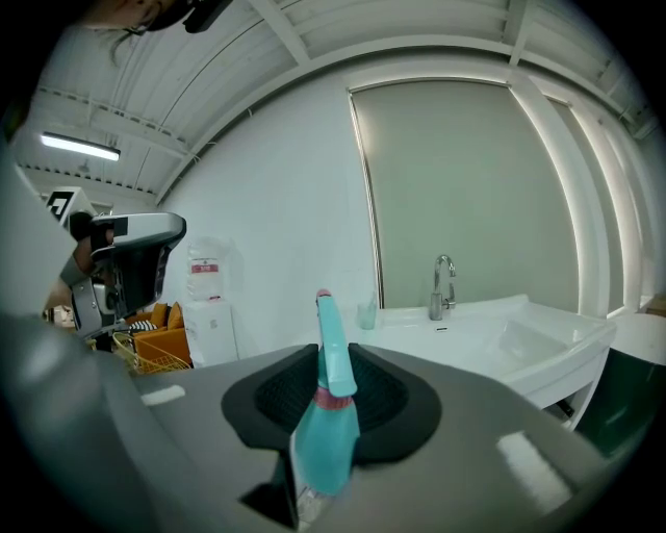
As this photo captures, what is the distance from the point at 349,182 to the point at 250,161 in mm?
909

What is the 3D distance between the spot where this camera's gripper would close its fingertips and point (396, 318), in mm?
617

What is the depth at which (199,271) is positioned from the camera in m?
0.901

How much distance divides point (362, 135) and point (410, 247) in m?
0.829

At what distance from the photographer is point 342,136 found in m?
0.770

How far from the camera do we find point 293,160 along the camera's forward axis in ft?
2.913

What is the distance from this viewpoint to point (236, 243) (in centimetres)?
105.3

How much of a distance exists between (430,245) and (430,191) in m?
0.310

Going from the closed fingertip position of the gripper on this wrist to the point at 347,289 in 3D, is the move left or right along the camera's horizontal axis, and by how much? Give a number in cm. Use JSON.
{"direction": "right", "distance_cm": 7.6}

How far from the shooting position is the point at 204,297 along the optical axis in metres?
0.927

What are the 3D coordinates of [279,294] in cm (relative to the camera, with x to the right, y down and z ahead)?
(-31.5, 16.4, 89.5)

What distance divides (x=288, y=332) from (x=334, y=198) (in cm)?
79.9

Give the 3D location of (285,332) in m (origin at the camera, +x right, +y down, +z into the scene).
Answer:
(-0.281, 0.396, 0.878)

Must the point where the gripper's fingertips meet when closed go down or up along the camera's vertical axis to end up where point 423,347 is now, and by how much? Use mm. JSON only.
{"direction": "down", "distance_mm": 212}

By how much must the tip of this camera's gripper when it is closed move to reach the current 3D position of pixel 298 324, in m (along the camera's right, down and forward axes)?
(-0.188, 0.274, 0.740)

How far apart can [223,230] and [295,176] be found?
2.505ft

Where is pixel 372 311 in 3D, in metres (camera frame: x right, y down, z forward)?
(0.156, 0.181, 0.603)

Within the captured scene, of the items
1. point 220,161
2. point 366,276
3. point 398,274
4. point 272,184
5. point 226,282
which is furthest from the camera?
point 220,161

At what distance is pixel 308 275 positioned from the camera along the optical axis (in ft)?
2.709

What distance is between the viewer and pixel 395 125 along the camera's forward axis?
0.805 m

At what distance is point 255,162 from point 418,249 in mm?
1305

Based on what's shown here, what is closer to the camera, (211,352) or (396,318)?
(396,318)

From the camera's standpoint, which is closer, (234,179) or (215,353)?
(215,353)

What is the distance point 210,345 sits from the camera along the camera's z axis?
33.61 inches

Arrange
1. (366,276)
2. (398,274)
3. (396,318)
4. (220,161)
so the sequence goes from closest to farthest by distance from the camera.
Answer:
(396,318), (366,276), (398,274), (220,161)

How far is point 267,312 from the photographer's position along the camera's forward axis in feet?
3.046
